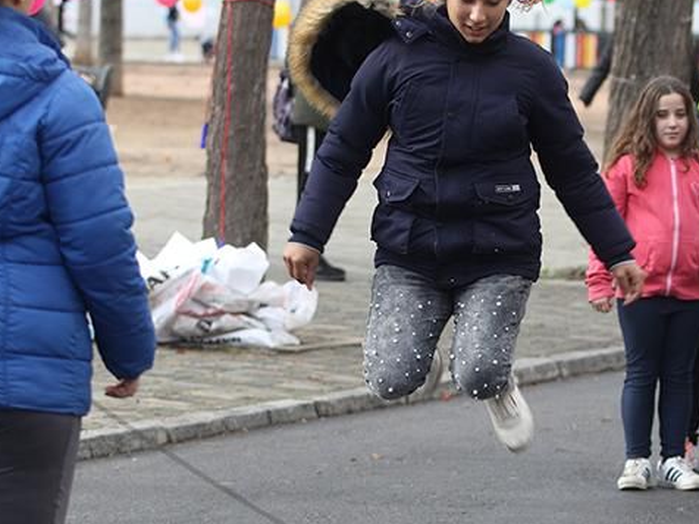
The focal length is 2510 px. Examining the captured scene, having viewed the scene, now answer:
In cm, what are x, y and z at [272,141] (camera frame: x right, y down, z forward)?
(-91, -143, 2999)

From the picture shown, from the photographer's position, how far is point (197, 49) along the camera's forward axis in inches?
2458

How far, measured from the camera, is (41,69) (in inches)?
183

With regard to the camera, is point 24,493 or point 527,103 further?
point 527,103

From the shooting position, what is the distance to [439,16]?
7214 mm

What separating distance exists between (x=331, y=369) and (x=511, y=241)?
16.8 feet

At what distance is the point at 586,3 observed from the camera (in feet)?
161

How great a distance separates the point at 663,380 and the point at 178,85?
35.9m

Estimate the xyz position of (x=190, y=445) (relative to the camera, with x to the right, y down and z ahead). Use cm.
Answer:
(-66, 77, 1050)

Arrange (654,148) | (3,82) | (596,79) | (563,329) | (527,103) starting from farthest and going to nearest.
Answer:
(596,79), (563,329), (654,148), (527,103), (3,82)

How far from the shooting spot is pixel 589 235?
7340mm

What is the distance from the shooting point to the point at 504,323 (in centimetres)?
736

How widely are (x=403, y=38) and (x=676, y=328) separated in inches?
105

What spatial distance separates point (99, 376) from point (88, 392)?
667 cm

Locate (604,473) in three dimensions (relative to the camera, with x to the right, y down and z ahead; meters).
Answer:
(1.01, 0.84, 9.96)

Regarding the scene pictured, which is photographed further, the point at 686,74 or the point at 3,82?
the point at 686,74

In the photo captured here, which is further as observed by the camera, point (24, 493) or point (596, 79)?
point (596, 79)

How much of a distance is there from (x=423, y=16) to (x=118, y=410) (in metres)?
3.93

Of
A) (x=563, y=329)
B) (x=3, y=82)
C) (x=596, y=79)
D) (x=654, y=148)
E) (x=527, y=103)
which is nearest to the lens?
(x=3, y=82)

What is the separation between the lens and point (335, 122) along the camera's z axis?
7383 millimetres

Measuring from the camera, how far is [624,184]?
375 inches

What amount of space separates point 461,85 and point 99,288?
2.63m

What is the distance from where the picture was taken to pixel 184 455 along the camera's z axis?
1032 cm
